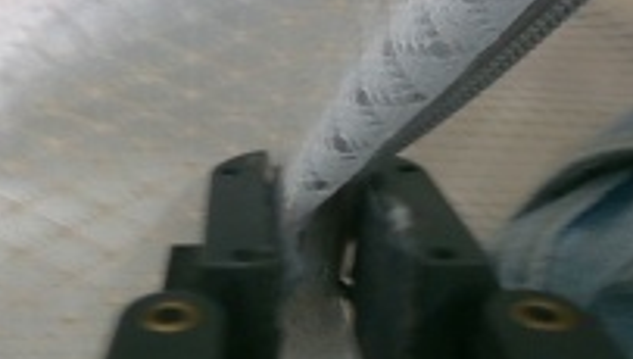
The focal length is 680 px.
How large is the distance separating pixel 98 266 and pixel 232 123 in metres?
0.065

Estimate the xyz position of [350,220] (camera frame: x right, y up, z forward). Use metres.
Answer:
(0.005, -0.007, 0.113)

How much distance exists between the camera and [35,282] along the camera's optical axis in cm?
19.3

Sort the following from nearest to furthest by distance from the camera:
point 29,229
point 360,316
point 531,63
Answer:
point 360,316 < point 29,229 < point 531,63

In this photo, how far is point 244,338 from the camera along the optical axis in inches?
3.10

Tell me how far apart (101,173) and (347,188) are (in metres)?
0.130

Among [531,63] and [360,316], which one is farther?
[531,63]

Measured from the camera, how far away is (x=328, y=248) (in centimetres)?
11.8

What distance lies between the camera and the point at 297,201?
105 millimetres

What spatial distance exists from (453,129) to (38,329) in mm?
148

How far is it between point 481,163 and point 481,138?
0.011 m

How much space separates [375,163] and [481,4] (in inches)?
1.17

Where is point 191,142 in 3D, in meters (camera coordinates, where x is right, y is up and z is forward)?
(-0.042, 0.012, 0.223)

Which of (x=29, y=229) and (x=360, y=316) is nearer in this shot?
(x=360, y=316)

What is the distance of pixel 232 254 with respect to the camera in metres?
0.080

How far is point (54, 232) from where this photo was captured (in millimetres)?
202

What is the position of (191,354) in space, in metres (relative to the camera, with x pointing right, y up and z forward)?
(-0.012, -0.017, 0.064)

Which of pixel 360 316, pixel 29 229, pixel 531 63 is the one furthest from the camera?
pixel 531 63

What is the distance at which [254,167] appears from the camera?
117 millimetres

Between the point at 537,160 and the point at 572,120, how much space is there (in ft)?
0.075

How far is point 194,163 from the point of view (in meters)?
0.220

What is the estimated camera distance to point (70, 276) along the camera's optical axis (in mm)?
196
